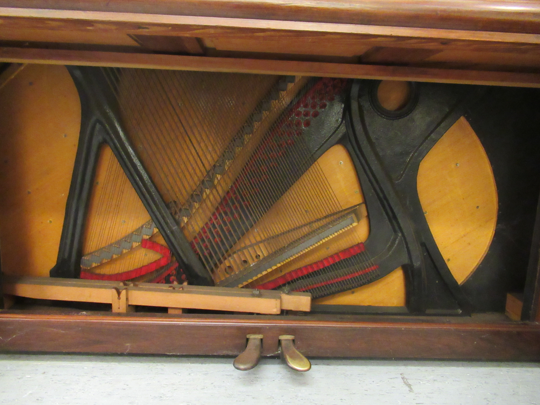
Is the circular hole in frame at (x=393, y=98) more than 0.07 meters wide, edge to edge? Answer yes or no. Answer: yes
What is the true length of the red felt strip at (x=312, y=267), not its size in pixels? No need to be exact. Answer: 0.3 meters
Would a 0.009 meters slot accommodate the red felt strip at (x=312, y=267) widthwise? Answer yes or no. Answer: no
